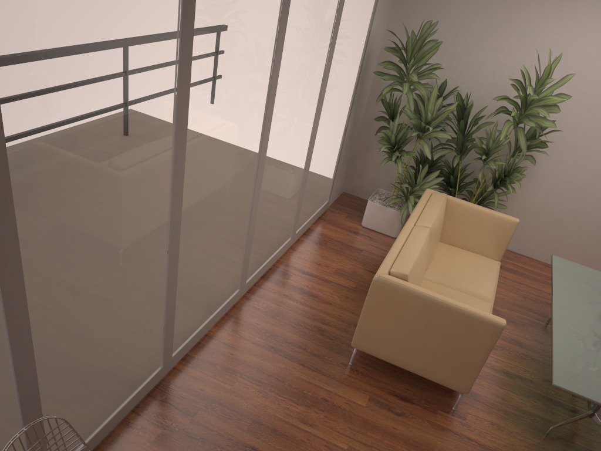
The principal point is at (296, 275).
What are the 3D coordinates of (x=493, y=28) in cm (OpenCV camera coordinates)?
(188, -235, 492)

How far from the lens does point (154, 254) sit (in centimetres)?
268

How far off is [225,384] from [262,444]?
0.51 meters

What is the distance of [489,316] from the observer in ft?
10.6

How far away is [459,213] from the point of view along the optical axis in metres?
4.69

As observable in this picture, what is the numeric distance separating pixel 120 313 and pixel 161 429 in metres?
0.85

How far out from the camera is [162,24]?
81.5 inches

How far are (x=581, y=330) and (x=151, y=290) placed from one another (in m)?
2.99

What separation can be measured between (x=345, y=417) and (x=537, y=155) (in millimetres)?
3580

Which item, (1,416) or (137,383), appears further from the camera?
(137,383)

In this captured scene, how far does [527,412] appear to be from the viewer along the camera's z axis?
3.74 metres

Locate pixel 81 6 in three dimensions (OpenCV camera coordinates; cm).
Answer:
(-69, -87, 167)

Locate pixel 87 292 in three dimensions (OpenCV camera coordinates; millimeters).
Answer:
(-916, 71, 2270)

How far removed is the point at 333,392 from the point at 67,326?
1900 mm

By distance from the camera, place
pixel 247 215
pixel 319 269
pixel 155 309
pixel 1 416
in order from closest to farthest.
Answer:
1. pixel 1 416
2. pixel 155 309
3. pixel 247 215
4. pixel 319 269

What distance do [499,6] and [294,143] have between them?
2536 millimetres

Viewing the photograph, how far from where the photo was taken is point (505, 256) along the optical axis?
569cm

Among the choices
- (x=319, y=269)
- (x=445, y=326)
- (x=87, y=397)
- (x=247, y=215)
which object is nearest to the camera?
(x=87, y=397)

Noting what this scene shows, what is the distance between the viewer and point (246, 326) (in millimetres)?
3945

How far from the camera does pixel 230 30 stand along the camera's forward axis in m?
2.55

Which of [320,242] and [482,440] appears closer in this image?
[482,440]

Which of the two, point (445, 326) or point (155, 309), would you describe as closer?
point (155, 309)

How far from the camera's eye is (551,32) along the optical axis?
476 cm
